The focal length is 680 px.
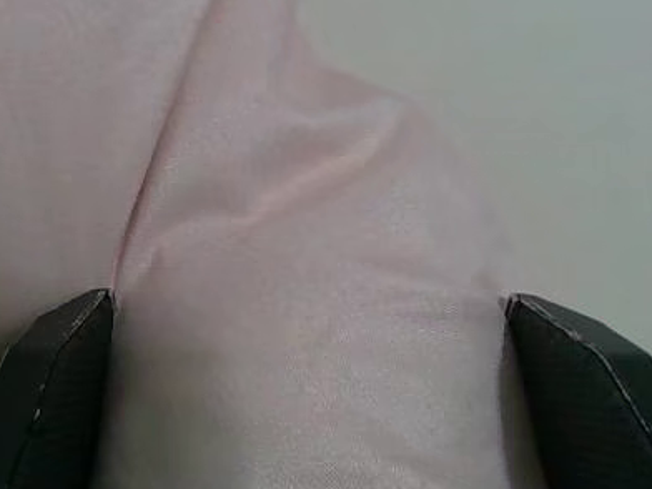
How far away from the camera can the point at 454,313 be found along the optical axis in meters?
0.108

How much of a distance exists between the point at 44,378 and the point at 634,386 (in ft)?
0.219

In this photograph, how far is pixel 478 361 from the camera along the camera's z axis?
0.105m

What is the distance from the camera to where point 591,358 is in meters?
0.087

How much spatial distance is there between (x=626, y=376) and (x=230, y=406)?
0.048 m

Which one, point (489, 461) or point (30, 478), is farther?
point (489, 461)

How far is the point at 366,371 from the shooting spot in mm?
96

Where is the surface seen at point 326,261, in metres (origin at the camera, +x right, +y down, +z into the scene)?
(0.000, 0.003, 0.105)

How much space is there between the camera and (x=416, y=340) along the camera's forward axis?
0.336ft

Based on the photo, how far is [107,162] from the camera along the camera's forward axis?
0.100 metres

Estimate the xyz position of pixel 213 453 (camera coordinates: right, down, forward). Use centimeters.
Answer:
(-1.4, 2.6, 8.5)

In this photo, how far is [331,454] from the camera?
0.286ft

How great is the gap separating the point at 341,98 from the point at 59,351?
0.071 meters

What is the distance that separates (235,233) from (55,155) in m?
0.029

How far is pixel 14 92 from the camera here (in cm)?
9.0

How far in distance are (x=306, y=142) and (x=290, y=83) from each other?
0.013 metres

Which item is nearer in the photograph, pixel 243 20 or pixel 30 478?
pixel 30 478

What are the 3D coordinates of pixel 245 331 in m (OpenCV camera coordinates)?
(-0.011, 0.012, 0.095)

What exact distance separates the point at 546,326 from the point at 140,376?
57 mm

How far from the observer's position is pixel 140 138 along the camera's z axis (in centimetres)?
10.3
